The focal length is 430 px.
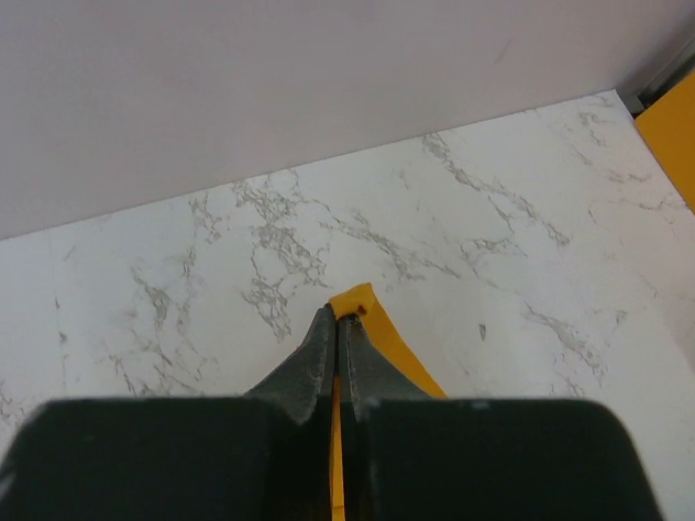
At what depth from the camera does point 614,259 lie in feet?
1.145

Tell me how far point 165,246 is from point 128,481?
12.85 inches

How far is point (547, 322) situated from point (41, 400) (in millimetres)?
365

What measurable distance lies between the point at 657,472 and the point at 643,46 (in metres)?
0.339

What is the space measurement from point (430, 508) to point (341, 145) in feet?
1.134

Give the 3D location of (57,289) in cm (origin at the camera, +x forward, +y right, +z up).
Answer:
(31.4, -21.5, -2.2)

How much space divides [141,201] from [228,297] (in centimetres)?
10.6

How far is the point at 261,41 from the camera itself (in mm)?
237

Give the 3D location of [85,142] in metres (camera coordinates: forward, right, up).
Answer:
(0.262, -0.162, 0.073)

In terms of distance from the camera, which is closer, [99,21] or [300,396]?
[300,396]

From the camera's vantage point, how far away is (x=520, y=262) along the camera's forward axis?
343 millimetres

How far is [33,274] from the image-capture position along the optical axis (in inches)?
12.48

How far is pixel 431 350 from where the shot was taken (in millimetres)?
314

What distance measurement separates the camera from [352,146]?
361 mm

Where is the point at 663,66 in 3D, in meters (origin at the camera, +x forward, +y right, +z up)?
(0.398, 0.295, 0.181)

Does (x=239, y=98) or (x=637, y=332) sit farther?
(x=637, y=332)

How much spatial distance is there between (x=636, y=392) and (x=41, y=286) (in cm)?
44.5

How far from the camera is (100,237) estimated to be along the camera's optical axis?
12.98 inches

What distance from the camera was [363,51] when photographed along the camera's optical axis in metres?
0.269

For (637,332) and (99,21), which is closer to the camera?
(99,21)

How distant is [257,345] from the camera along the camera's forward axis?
0.308 metres

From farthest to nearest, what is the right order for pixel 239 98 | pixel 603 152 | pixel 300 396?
pixel 603 152 > pixel 239 98 > pixel 300 396

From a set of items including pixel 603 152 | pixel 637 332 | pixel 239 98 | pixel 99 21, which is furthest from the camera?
pixel 603 152
